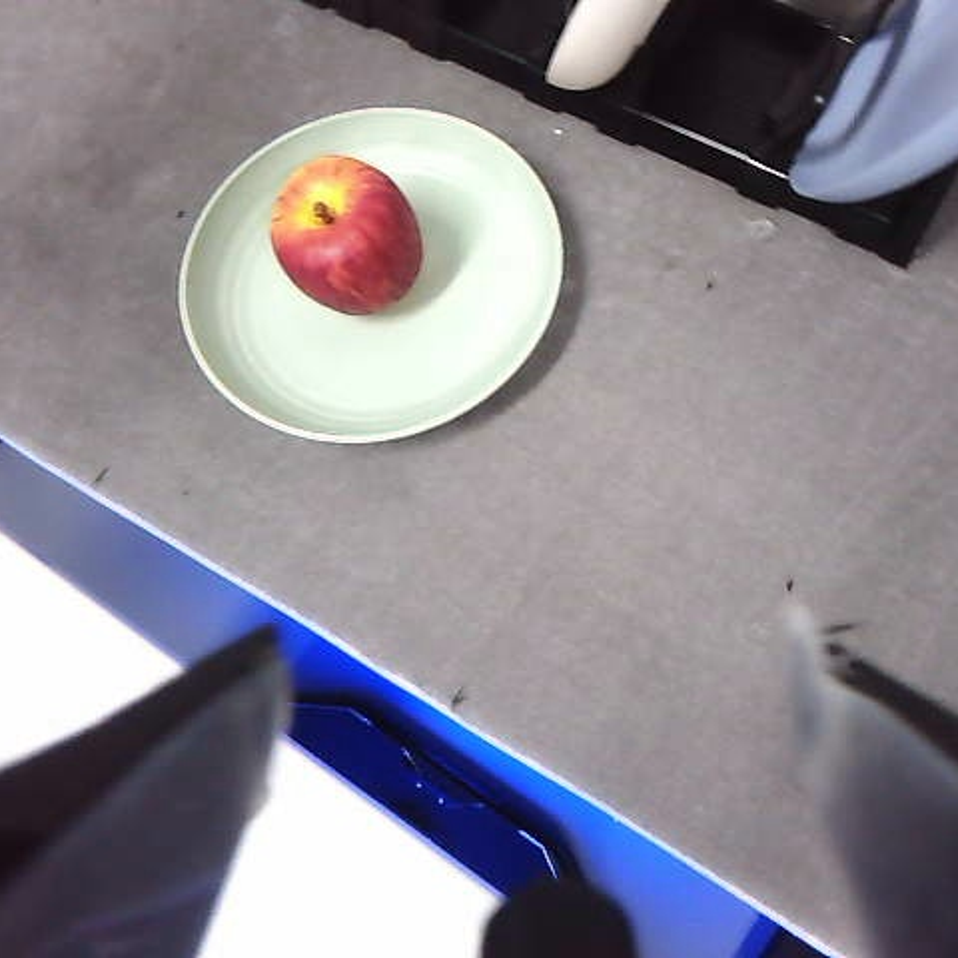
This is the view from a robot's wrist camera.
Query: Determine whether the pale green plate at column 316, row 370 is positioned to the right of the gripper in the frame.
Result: No
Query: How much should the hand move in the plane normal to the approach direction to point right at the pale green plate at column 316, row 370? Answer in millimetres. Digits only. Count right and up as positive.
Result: -118, -47
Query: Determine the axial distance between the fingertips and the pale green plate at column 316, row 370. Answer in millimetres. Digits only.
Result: 346
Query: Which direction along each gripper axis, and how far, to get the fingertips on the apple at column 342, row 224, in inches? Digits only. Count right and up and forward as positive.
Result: -3.7, 1.2, 12.8
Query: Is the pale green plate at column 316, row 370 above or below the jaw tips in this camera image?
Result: Above
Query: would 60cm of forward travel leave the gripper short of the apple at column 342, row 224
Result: No
